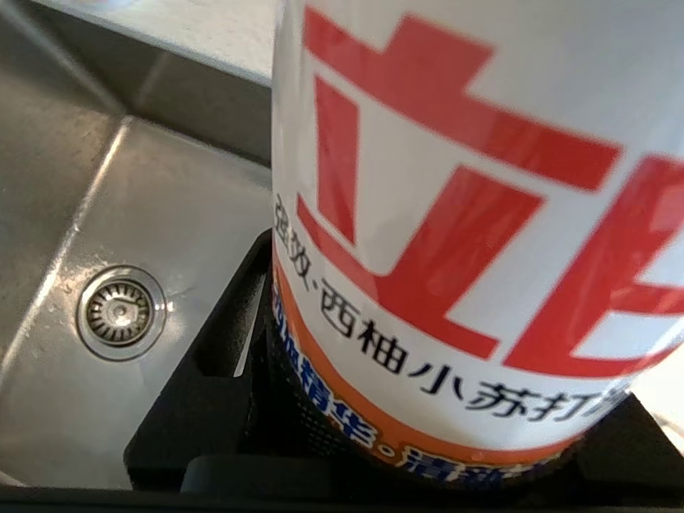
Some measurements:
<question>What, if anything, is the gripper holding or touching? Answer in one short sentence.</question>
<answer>The black gripper appears to be holding a white container with red lettering.</answer>
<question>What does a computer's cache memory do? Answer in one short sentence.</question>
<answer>It keeps frequently used data close to the processor so it can be reached quickly.</answer>
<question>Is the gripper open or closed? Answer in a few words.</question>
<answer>Partly open, around an object.</answer>
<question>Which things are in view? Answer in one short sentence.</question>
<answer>A metal sink with a round drain, a pale countertop, a white labelled container and black gripper parts are in view.</answer>
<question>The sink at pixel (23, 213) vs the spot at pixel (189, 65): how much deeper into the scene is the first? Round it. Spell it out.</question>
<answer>four inches</answer>
